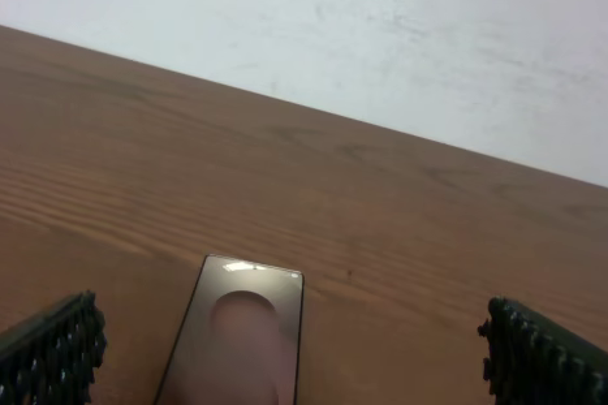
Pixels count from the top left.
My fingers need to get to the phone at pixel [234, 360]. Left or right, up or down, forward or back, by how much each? Left: 4.2cm, then down: 15.0cm, then forward: 11.4cm.
